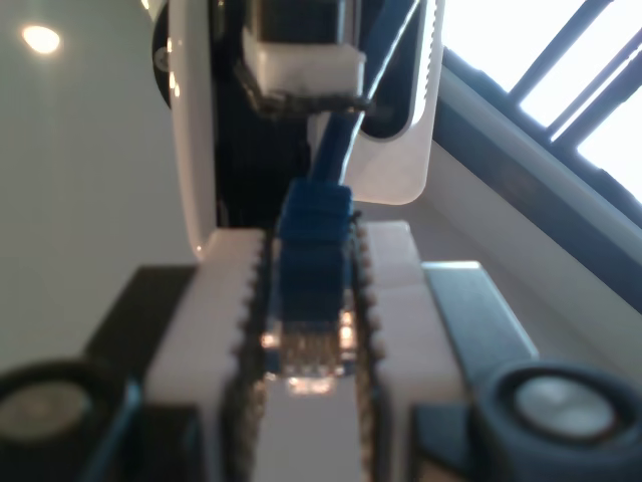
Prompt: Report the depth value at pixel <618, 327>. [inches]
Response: about 100.6 in

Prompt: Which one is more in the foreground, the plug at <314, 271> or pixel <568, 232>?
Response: the plug at <314, 271>

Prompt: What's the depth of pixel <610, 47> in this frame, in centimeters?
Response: about 241.9 cm

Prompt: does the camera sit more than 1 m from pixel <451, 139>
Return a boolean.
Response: true

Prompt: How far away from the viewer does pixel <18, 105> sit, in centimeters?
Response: about 192.4 cm

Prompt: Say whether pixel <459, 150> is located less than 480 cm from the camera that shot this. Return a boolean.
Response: true

